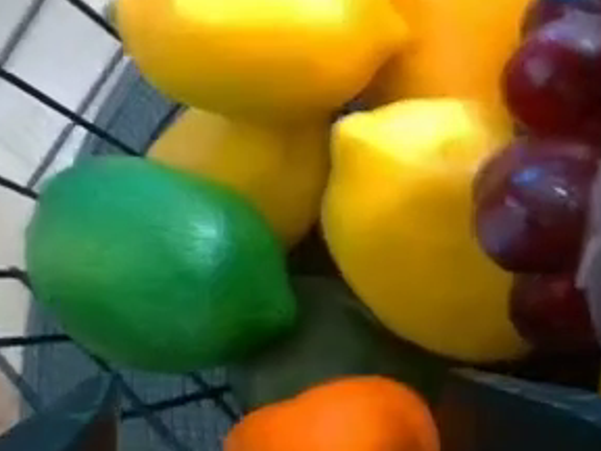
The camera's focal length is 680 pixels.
Given the point at (497, 247) and the point at (199, 216), the farther one from the lens is the point at (199, 216).
The distance from the camera to the point at (124, 42) comes out to 166 mm.
Relative to the camera, the point at (234, 274) sits at a depth of 148 mm.
The direct distance between the point at (397, 376) and the point at (199, 216) works out to 59 mm.
Of the point at (197, 132) and the point at (397, 376), the one in front from the camera's view is the point at (397, 376).
The point at (366, 337) sits 162 mm from the camera.
